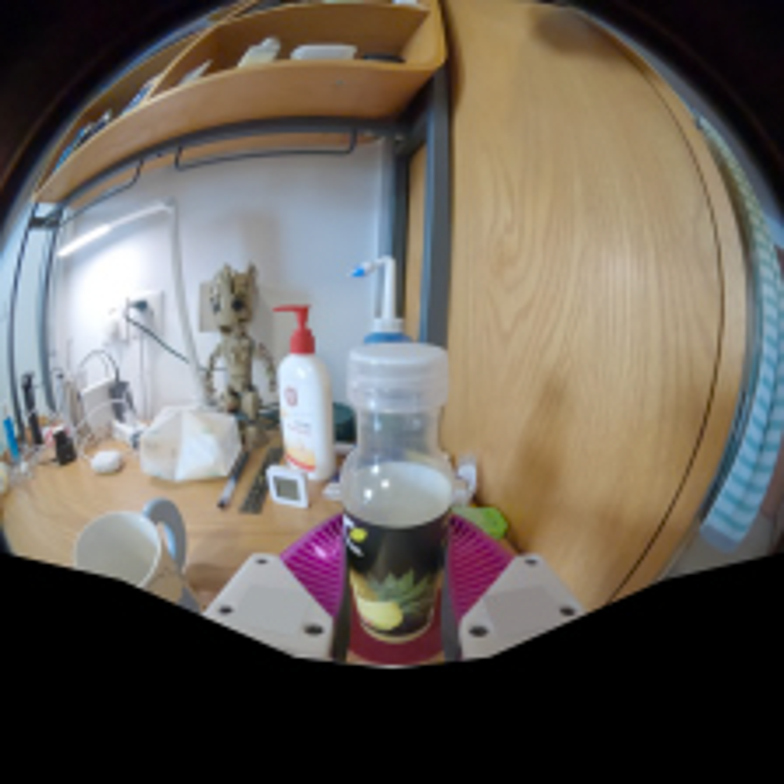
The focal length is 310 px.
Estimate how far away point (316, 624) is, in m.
0.061
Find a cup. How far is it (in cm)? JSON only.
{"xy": [159, 533], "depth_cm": 13.0}
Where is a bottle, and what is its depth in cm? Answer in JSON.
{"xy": [397, 484], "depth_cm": 9.9}
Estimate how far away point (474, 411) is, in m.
0.324
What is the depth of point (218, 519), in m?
0.253
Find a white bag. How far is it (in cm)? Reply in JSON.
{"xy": [183, 442], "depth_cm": 30.6}
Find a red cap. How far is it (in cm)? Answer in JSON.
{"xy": [302, 341], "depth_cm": 30.7}
